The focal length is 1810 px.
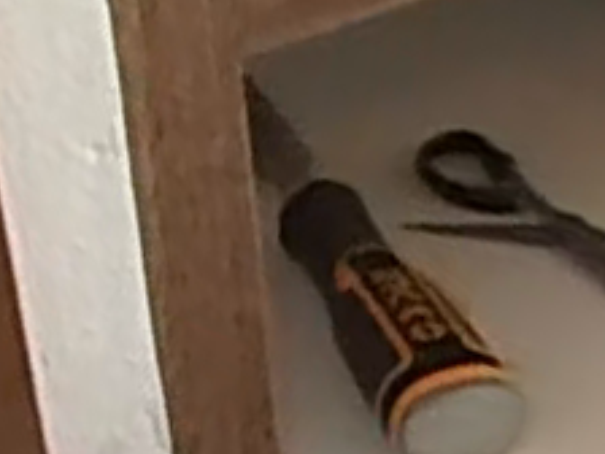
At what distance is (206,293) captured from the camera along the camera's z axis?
342mm

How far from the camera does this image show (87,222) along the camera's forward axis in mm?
306

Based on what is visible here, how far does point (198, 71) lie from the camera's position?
1.063 feet

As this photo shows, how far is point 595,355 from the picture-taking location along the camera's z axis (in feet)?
1.774

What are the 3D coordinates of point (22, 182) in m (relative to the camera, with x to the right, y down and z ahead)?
(-0.045, -0.007, 0.295)

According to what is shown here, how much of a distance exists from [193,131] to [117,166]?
0.090ft

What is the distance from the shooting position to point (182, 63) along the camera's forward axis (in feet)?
1.053

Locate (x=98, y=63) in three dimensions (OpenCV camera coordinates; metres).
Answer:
(-0.033, -0.026, 0.294)

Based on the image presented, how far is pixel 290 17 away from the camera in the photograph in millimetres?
331

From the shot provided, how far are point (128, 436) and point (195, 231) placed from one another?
3.9 cm

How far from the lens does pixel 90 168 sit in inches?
11.86

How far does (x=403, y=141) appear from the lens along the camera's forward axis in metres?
0.664

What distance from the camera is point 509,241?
597 mm

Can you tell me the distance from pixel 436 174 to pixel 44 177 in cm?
35.2

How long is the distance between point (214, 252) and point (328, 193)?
0.259m

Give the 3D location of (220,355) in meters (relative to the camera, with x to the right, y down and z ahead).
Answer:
(-0.016, 0.025, 0.349)

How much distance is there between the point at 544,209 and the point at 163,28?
31.9cm
